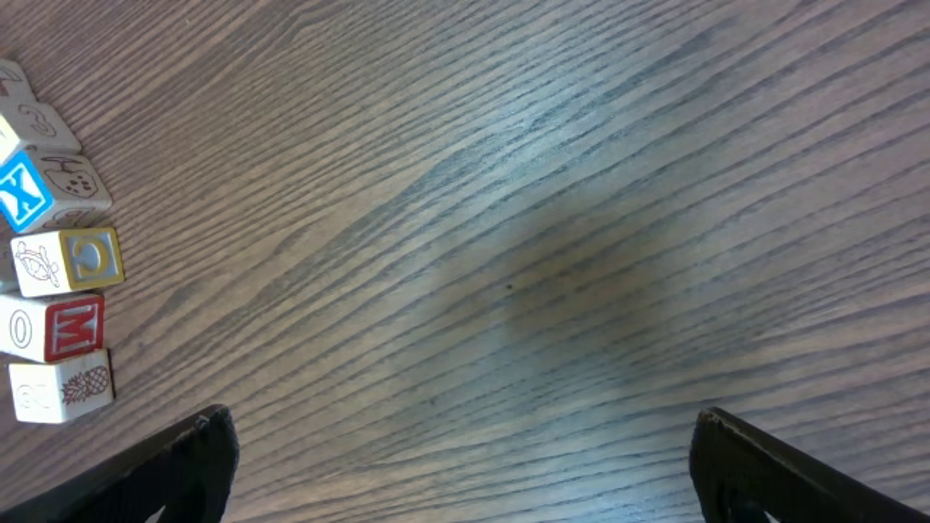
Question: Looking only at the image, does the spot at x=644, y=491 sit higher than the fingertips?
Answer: No.

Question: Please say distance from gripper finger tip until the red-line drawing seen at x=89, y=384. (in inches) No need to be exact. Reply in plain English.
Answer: Distance is 10 inches.

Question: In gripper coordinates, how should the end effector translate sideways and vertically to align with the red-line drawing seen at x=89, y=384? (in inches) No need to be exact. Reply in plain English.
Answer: To center the red-line drawing seen at x=89, y=384 on the tool axis, the gripper moves 8 inches to the left and 4 inches down.

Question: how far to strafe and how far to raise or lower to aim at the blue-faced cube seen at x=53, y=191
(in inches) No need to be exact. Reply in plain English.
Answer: 8 inches to the left and 0 inches up to line up with the blue-faced cube seen at x=53, y=191.

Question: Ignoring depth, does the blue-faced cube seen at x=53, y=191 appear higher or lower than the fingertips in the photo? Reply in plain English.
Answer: In the photo, the blue-faced cube seen at x=53, y=191 appears higher than the fingertips.

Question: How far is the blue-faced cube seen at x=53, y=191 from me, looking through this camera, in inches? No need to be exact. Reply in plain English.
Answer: About 9 inches from the camera.

